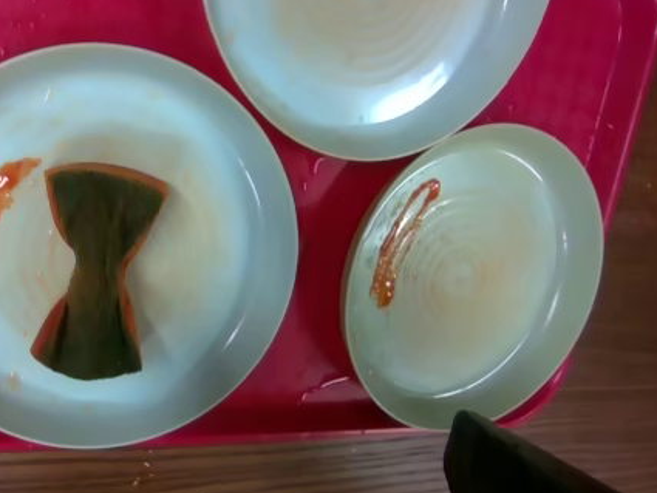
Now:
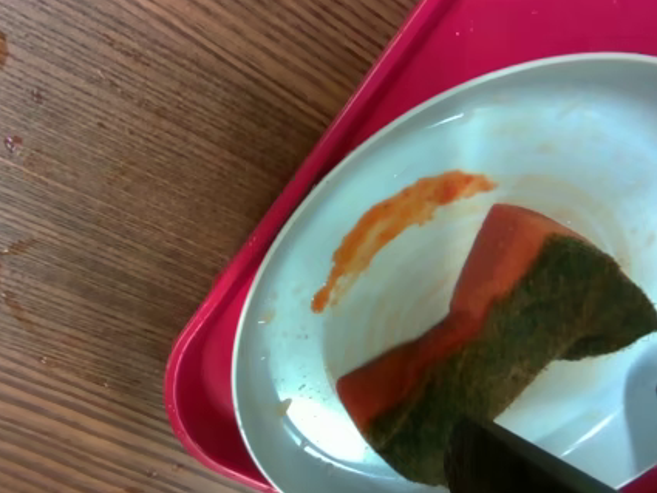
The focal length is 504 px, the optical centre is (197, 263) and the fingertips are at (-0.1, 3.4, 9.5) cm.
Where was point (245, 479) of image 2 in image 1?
[4, 445]
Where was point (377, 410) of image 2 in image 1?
[46, 343]
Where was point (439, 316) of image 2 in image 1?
[73, 262]
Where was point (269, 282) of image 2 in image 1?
out of view
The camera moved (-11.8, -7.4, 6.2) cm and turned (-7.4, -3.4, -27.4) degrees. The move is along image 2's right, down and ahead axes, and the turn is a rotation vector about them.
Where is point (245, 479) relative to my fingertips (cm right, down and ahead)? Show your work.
In image 1: (4, 445)
Lens distortion: small
Corrected for the turn = (4, 445) rotated by (7.4, 3.4, 27.4) degrees = (-3, 278)
Parallax in x = -3 - 245 = -248 px
Pixels from centre = -3 - 197 = -200 px
Depth = (focal length · move right - pixels from centre · move ahead) / parallax = (504 · (-11.8) - (-200) · 6.2) / (-248) = (-5947.2 - (-1240)) / (-248) = -4707.2 / (-248) = 19.0 cm
Right of the camera = (x - centre x) · depth / focal length = (245 - 197) · 19.0 / 504 = 1.8 cm
Down from the camera = (y - centre y) · depth / focal length = (479 - 263) · 19.0 / 504 = 8.1 cm
Offset = (right, down, depth) - fingertips = (1.8, 8.1, 19.0) - (-0.1, 3.4, 9.5) = (1.9, 4.7, 9.5) cm
Between the fingers? no
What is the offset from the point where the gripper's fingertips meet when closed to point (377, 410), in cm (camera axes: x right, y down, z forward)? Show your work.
In image 1: (46, 343)
Lens distortion: small
Corrected for the turn = (46, 343) rotated by (7.4, 3.4, 27.4) degrees = (73, 209)
Parallax in x = 73 - 377 = -304 px
Pixels from centre = 73 - 197 = -124 px
Depth = (focal length · move right - pixels from centre · move ahead) / parallax = (504 · (-11.8) - (-124) · 6.2) / (-304) = (-5947.2 - (-768.8)) / (-304) = -5178.4 / (-304) = 17.0 cm
Right of the camera = (x - centre x) · depth / focal length = (377 - 197) · 17.0 / 504 = 6.1 cm
Down from the camera = (y - centre y) · depth / focal length = (410 - 263) · 17.0 / 504 = 5.0 cm
Offset = (right, down, depth) - fingertips = (6.1, 5.0, 17.0) - (-0.1, 3.4, 9.5) = (6.2, 1.6, 7.5) cm
Between the fingers? no
